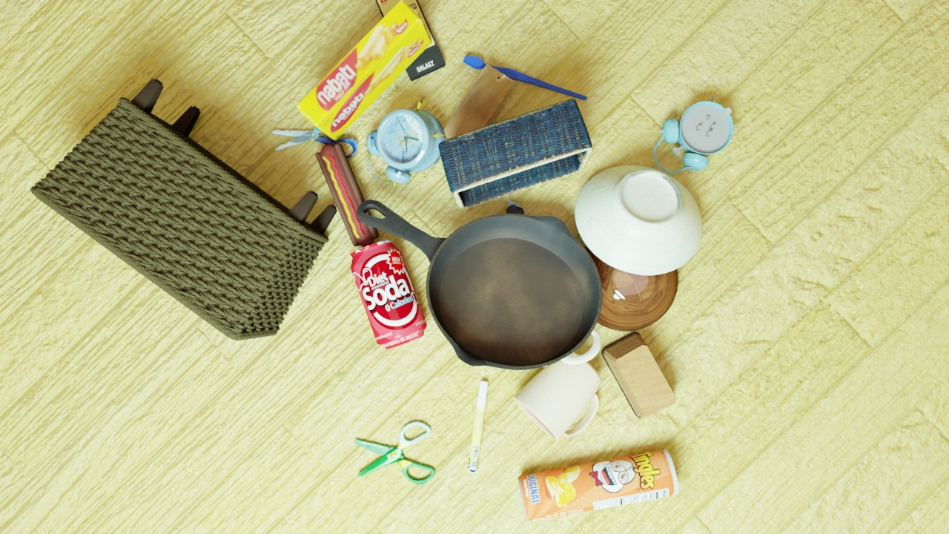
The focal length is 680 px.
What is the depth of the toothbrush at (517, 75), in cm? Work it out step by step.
Opposite edges: (463, 58), (586, 99)
Real size across the view ≈ 18.6 cm
Size in pixels = sqrt((586 - 463)^2 + (99 - 58)^2) = 130 px
Depth = focal length * real size / size in pixels = 680 * 18.6 / 130 = 97.3 cm
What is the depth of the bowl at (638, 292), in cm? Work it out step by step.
Opposite edges: (587, 249), (665, 313)
Real size across the view ≈ 14.0 cm
Size in pixels = sqrt((665 - 587)^2 + (313 - 249)^2) = 101 px
Depth = focal length * real size / size in pixels = 680 * 14.0 / 101 = 94.3 cm
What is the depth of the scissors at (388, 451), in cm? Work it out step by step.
Opposite edges: (358, 472), (435, 472)
Real size across the view ≈ 11.2 cm
Size in pixels = 435 - 358 = 77 px
Depth = focal length * real size / size in pixels = 680 * 11.2 / 77 = 98.9 cm
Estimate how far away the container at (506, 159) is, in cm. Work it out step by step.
Opposite edges: (445, 177), (587, 130)
Real size across the view ≈ 20.0 cm
Size in pixels = sqrt((587 - 445)^2 + (177 - 130)^2) = 150 px
Depth = focal length * real size / size in pixels = 680 * 20.0 / 150 = 90.7 cm
